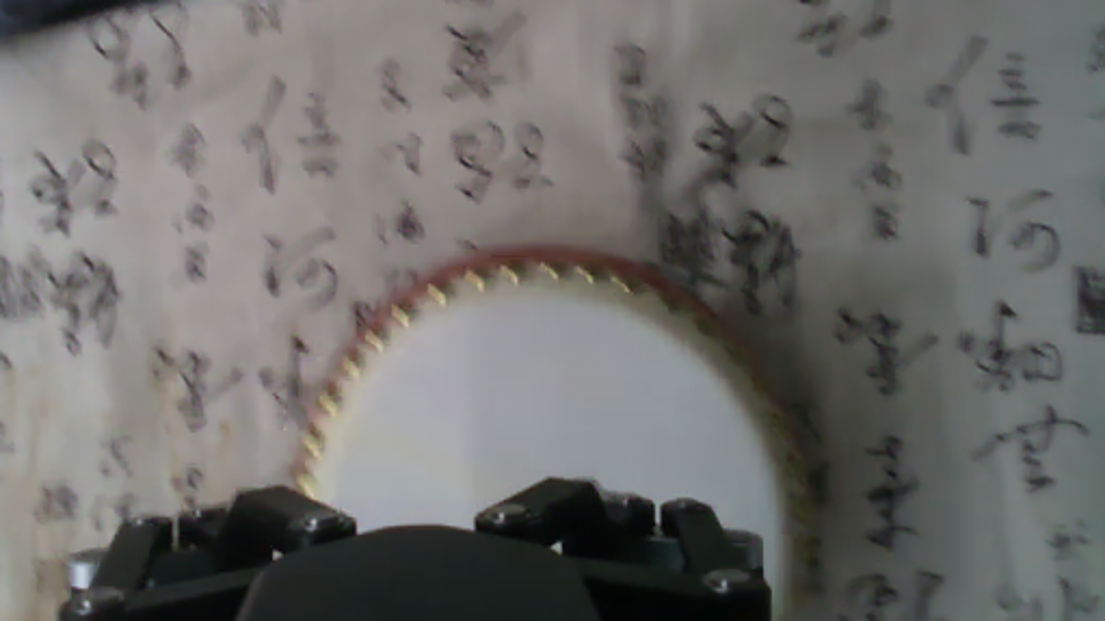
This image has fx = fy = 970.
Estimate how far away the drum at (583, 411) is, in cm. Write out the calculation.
True size ≈ 14.8 cm
Endpoints: (337, 365), (796, 451)
Size in pixels = √((796 − 337)² + (451 − 365)²) = 467 px
Depth = focal length × true size / size in pixels = 970 × 14.8 / 467 = 30.7 cm
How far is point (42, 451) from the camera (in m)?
0.436
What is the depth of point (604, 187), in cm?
41.7
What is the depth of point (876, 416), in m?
0.407
